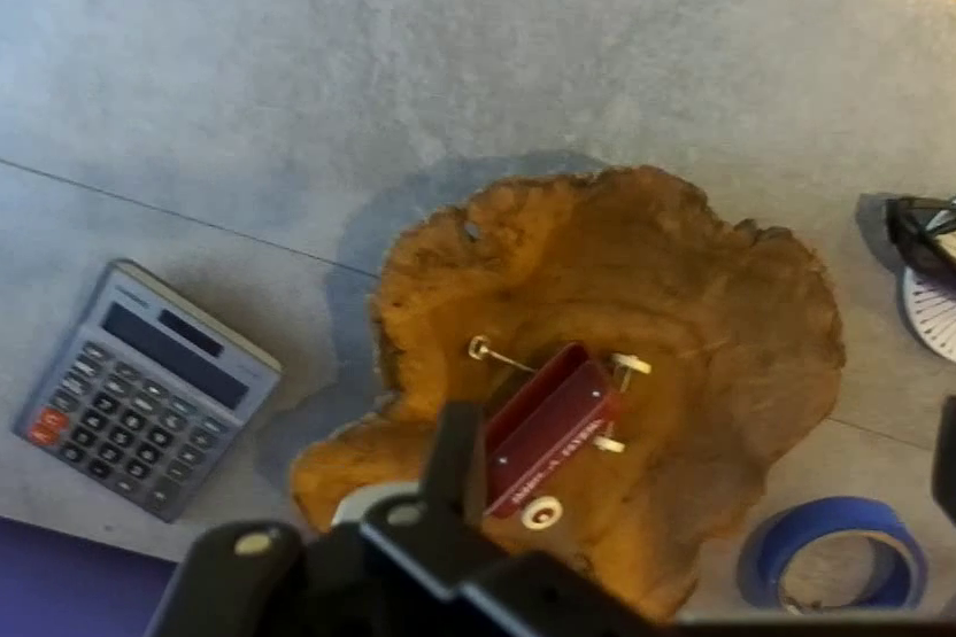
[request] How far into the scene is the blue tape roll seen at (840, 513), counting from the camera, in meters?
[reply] 0.501 meters
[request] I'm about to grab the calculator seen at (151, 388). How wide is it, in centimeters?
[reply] 10.1 centimeters
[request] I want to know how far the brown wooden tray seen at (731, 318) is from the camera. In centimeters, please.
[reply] 43.7 centimeters
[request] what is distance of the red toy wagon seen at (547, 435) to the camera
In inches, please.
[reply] 17.1 inches
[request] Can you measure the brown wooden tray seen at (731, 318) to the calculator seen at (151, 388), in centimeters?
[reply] 31.4 centimeters
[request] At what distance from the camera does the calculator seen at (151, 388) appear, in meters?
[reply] 0.459 meters
